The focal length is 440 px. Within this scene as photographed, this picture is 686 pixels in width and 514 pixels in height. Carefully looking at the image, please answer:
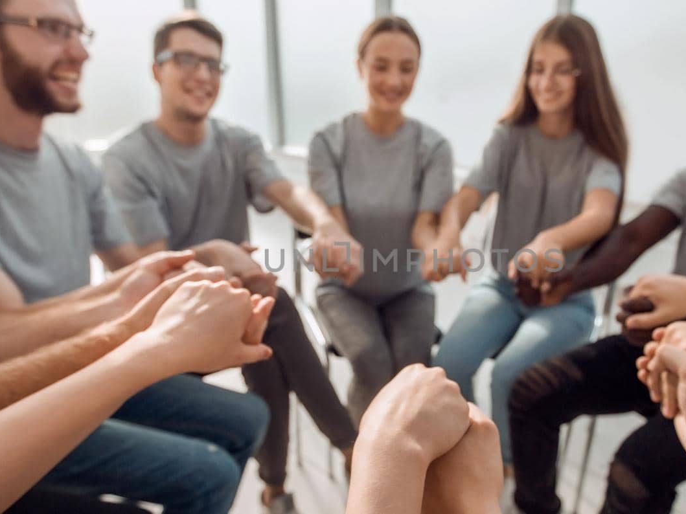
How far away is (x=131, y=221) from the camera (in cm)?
108

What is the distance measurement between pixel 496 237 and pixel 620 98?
1.46ft

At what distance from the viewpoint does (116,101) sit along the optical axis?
2.03 metres

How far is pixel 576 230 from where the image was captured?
88cm

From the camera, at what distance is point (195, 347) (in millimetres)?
638

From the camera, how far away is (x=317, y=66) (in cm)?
239

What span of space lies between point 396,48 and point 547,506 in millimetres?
1034

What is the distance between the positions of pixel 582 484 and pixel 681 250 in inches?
23.6

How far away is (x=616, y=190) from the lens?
91 cm

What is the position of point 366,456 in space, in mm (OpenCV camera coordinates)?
(26, 196, 438)

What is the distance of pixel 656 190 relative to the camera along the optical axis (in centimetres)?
89

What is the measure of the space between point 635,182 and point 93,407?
1497 mm

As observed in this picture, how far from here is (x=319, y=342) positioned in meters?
1.06

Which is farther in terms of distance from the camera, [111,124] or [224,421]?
[111,124]

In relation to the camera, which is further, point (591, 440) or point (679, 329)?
point (591, 440)

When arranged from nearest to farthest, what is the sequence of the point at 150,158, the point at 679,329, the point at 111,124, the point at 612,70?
1. the point at 679,329
2. the point at 150,158
3. the point at 612,70
4. the point at 111,124

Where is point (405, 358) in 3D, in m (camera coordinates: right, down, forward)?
(0.14, 0.22, 0.96)

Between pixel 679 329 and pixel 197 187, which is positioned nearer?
pixel 679 329

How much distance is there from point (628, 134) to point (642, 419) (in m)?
0.65

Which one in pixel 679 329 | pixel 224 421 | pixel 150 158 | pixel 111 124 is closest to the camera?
pixel 679 329

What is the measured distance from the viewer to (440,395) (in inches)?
19.1

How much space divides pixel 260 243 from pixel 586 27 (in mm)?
938

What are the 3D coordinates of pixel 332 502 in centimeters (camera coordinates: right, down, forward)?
(-2, 58, 107)
